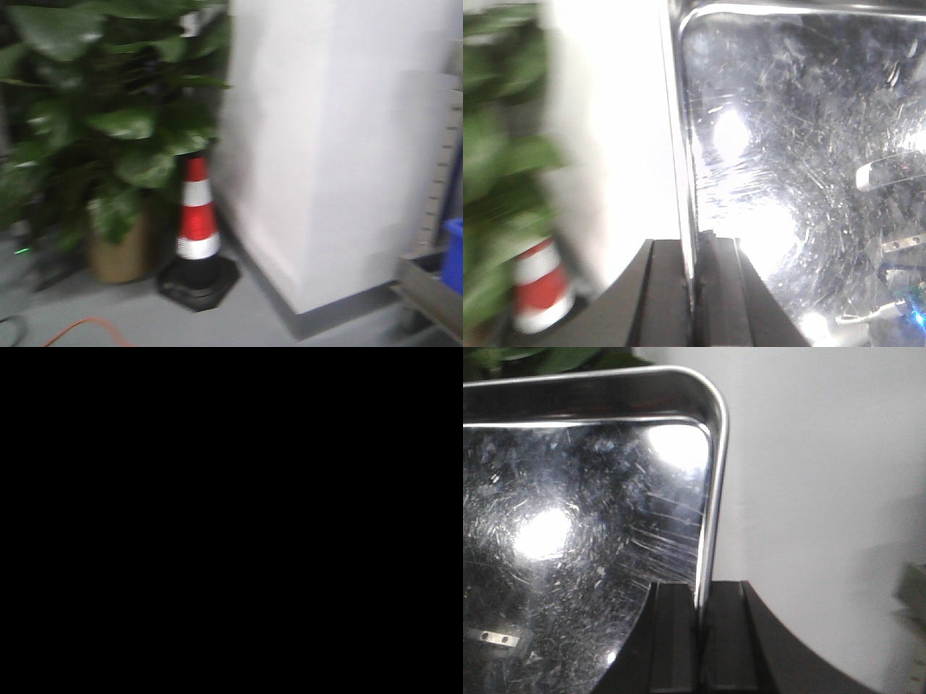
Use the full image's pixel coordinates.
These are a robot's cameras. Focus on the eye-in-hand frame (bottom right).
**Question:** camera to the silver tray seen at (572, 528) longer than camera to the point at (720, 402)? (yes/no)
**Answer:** Yes.

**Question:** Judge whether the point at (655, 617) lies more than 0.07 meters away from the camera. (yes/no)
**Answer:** Yes.

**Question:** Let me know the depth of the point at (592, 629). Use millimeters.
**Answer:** About 172 millimeters.

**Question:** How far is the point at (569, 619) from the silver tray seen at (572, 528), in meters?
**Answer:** About 0.045 meters.

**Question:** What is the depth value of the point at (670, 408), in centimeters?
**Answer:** About 16.8 centimeters.

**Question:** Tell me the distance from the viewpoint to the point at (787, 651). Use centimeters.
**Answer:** About 7.4 centimeters.

